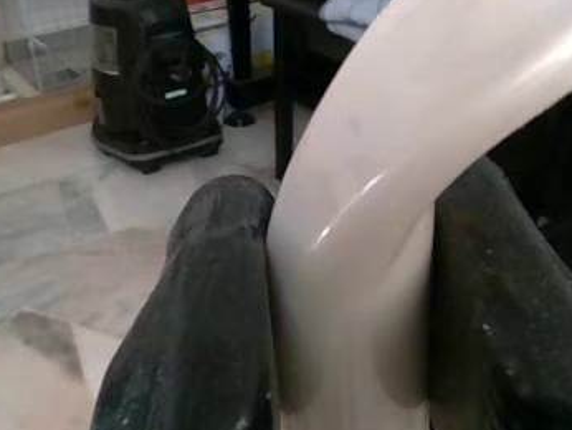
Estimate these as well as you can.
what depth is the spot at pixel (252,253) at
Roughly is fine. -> Around 7 cm.
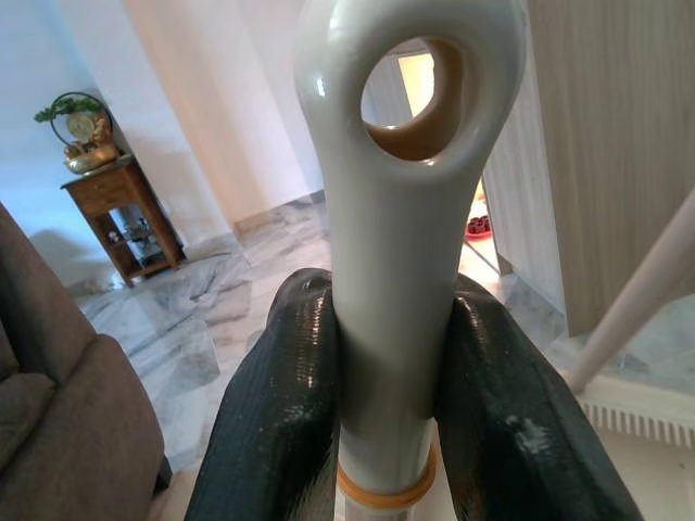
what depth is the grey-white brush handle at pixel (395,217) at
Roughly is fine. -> Around 6 cm.
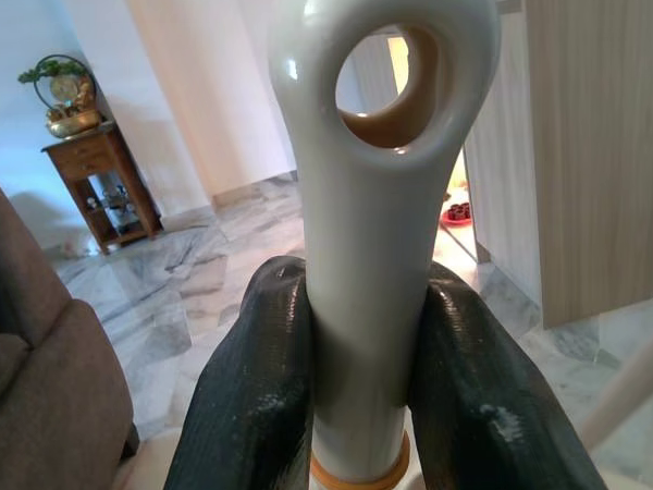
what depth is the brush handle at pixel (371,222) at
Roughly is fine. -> Around 6 cm.
